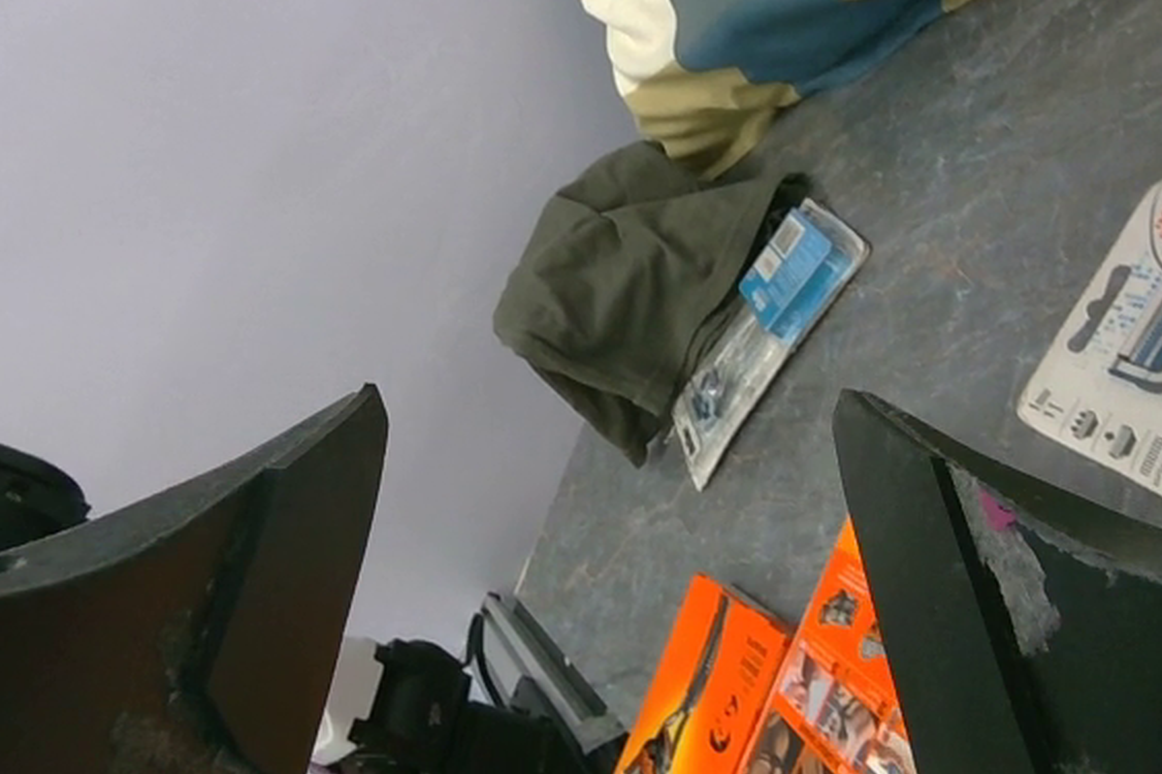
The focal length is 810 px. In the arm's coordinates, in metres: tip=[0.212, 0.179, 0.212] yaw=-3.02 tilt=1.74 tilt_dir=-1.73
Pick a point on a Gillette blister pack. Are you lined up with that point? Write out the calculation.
Gillette blister pack: pixel (1156, 382)
Where the gripper would land if lowered straight down: right of the image
Error right in the image ~ 0.037 m, after correcting for the viewing angle (in raw pixels, the point is left of the landing spot)
Error up in the image ~ 0.088 m
Image right, in the arm's axes = (cos(yaw), sin(yaw)) = (cos(-3.02), sin(-3.02)) = (-0.993, -0.121)
Image up, in the arm's axes = (-sin(yaw), cos(yaw)) = (0.121, -0.993)
Move = error right * image right + error up * image up = 0.037 * (-0.993, -0.121) + 0.088 * (0.121, -0.993) = (-0.026, -0.092) m
New position = tip + move = (0.212, 0.179) + (-0.026, -0.092) = (0.186, 0.087) m
Distance to move = sqrt((-0.026)**2 + (-0.092)**2) = 0.096 m
Lined up (within 0.02 m)? 0.096 >= 0.02, so no
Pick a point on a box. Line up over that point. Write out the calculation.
Box: pixel (727, 647)
Where the gripper would land if lowered straight down: right of the image
Error right in the image ~ -0.194 m
Error up in the image ~ 0.135 m
Image right, in the arm's axes = (cos(yaw), sin(yaw)) = (cos(-3.02), sin(-3.02)) = (-0.993, -0.121)
Image up, in the arm's axes = (-sin(yaw), cos(yaw)) = (0.121, -0.993)
Move = error right * image right + error up * image up = -0.194 * (-0.993, -0.121) + 0.135 * (0.121, -0.993) = (0.209, -0.111) m
New position = tip + move = (0.212, 0.179) + (0.209, -0.111) = (0.421, 0.068) m
Distance to move = sqrt(0.209**2 + (-0.111)**2) = 0.237 m
Lined up already (within 0.02 m)? 0.237 >= 0.02, so no
